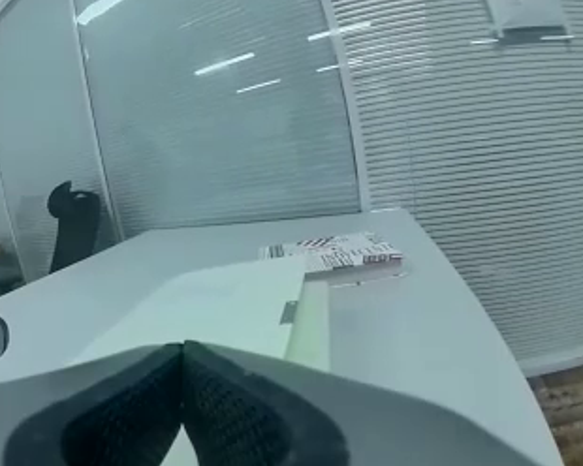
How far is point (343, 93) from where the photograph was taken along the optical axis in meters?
0.895

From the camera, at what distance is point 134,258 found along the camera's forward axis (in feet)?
2.488

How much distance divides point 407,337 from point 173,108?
1.047 meters

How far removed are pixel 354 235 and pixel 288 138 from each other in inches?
18.77

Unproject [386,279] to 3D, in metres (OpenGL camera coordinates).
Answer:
(0.162, -0.077, -0.506)

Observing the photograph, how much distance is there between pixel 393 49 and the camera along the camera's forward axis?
2.757 feet

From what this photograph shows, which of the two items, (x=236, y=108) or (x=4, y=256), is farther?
(x=4, y=256)

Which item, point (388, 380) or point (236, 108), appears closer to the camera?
point (388, 380)

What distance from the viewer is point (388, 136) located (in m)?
0.923

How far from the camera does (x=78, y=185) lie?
114.8 cm

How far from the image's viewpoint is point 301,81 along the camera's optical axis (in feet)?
2.947

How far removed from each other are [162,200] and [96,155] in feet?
1.390

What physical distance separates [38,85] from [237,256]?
1.521 m

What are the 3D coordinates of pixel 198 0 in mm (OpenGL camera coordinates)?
(-280, 877, -834)

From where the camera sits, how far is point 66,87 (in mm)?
992

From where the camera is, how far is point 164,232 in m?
1.079

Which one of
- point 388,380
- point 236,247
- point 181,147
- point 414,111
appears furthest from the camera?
point 181,147
